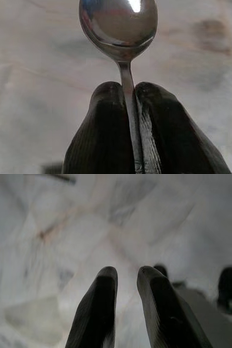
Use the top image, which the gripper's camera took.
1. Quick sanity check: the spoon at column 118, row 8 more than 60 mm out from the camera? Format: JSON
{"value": true}
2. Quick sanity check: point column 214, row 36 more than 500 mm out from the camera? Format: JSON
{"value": true}
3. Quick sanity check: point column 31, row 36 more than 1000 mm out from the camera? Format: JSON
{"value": false}
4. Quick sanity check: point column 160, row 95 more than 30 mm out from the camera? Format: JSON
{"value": true}
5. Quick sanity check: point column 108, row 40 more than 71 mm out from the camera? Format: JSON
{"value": true}
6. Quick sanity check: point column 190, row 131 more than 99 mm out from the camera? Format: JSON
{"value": false}
